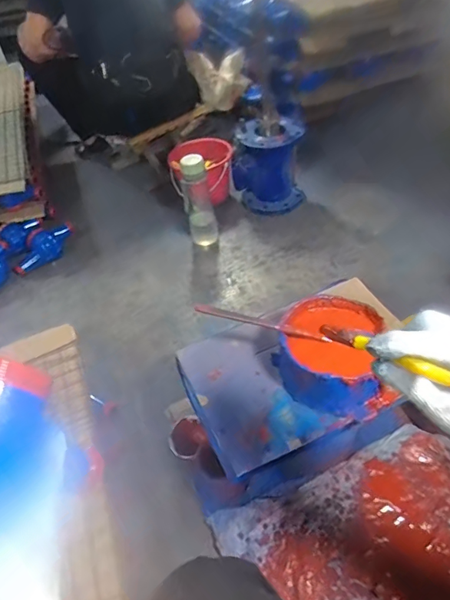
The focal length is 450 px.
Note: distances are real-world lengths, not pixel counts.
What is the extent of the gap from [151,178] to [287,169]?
50.9cm

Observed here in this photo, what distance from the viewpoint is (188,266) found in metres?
1.30

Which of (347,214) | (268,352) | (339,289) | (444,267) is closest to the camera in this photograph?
(268,352)

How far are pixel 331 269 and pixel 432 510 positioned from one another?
0.62m

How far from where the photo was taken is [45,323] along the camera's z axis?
1230 mm

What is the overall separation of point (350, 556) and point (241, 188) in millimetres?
1081

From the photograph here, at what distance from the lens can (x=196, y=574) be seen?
0.38m

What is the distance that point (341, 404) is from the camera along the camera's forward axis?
0.68m

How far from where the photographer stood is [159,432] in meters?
0.94

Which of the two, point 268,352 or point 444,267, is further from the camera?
point 444,267

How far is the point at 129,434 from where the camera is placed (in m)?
0.92

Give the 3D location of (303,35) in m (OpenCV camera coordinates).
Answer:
(0.251, -0.849, 1.462)

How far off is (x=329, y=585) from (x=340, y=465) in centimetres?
19.6

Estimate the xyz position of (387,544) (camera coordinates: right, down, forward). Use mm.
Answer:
(268, 403, 751)

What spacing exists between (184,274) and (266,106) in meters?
0.58

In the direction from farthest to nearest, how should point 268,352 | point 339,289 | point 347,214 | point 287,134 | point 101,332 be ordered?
point 347,214, point 287,134, point 101,332, point 339,289, point 268,352

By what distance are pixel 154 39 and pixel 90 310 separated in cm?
78.9

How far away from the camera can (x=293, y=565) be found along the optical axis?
746mm

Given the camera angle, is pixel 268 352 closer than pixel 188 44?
Yes

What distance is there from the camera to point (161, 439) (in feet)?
3.04

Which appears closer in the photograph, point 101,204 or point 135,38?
point 135,38

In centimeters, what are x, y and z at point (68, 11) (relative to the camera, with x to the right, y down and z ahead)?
(-47.0, -86.3, 136.0)

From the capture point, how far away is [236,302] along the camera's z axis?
120.3 centimetres
